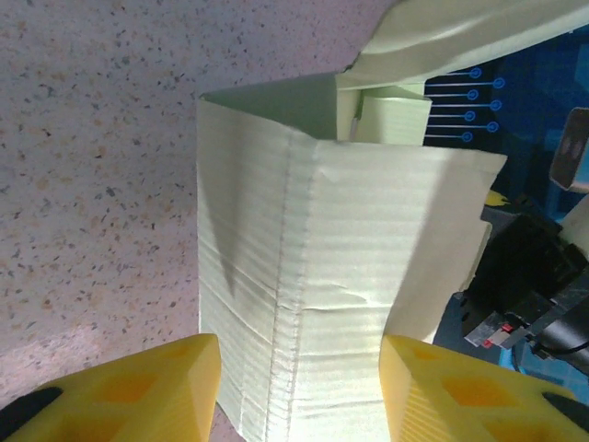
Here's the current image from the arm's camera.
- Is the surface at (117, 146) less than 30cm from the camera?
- Yes
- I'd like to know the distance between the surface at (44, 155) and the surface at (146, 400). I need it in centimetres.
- 11.5cm
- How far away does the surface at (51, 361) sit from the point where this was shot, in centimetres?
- 14.7cm
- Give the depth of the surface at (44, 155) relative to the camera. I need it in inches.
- 5.3in
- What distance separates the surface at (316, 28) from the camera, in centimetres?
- 29.7cm
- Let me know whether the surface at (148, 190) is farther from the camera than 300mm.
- No
